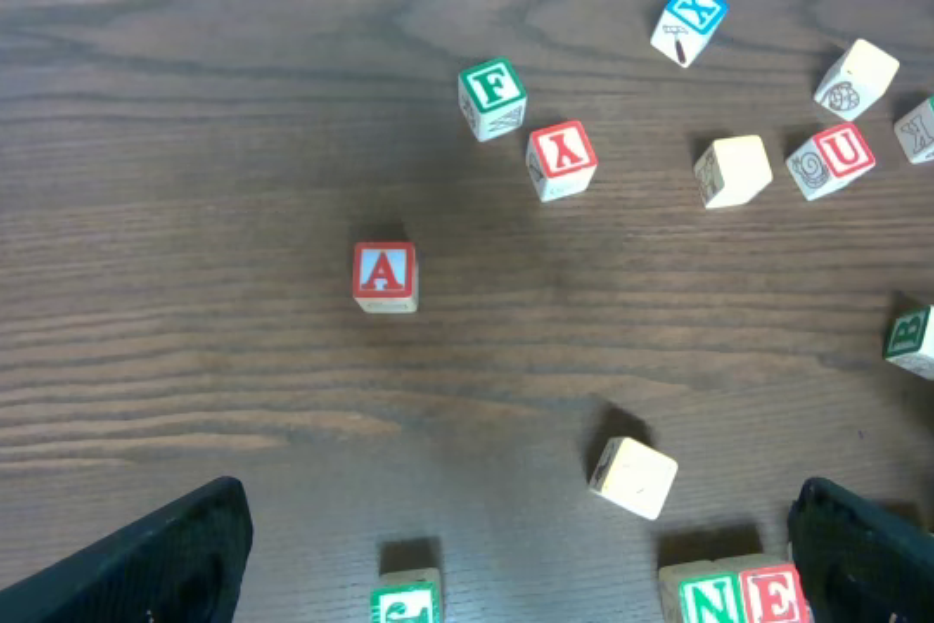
Query: How much distance separates the camera from the pale cube at pixel x=732, y=170 in cm? No need to be exact.
Result: Looks like 32 centimetres.
Query: Looking at the gripper, is the block at pixel x=860, y=77 off to its left or its right?
Result: Right, judging by the image.
Query: is the pale cube at pixel x=732, y=170 more right than the gripper fingers
Result: Yes
Query: What is the up/down distance the TCP must travel in the tool frame to align with the block at pixel x=860, y=77 in cm? No need to be exact.
Result: You need 5 centimetres up.
Query: Determine if the end effector, advanced 20 centimetres along its pointing direction, would still be short of the block at pixel x=860, y=77.
Result: Yes
